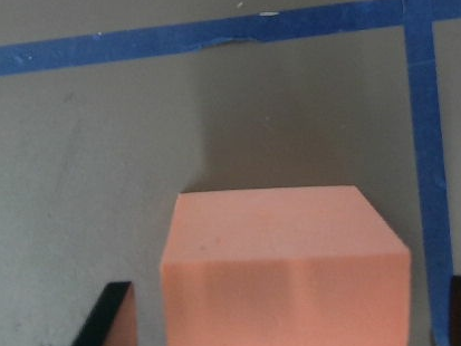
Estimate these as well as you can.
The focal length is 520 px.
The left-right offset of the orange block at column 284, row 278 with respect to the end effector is 0.4 cm left.
